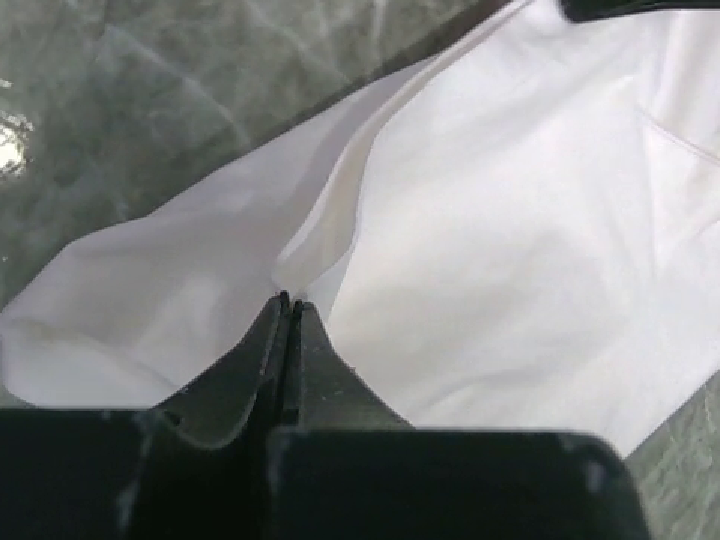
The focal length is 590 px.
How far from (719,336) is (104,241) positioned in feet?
0.98

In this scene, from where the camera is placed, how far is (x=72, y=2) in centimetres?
16.1

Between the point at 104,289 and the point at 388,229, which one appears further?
the point at 388,229

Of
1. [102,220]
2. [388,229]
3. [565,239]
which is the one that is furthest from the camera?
[565,239]

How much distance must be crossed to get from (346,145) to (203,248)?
57 mm

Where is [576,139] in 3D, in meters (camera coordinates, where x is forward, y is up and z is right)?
(0.235, 0.052, 0.085)

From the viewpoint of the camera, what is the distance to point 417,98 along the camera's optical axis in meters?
0.19

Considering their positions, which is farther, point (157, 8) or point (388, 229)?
point (388, 229)

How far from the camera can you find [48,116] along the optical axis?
16.5 cm

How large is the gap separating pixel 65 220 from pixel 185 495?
0.15 m

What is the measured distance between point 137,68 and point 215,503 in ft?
0.52

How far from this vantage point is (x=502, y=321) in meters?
0.24

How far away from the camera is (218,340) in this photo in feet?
0.63

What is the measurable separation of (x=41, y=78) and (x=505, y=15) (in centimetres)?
15.2

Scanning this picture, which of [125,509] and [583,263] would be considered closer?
[125,509]

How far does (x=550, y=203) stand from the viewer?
23.8 cm

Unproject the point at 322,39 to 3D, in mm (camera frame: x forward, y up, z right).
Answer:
(196, 78, -13)

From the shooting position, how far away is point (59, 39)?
6.37 inches

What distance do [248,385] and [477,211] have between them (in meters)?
0.15

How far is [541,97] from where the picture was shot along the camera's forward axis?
0.22m

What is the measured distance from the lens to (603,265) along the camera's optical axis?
257 millimetres

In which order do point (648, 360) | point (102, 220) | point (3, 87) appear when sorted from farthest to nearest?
point (648, 360) > point (102, 220) > point (3, 87)

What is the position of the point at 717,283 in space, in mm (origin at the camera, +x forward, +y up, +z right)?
(302, -6, 176)
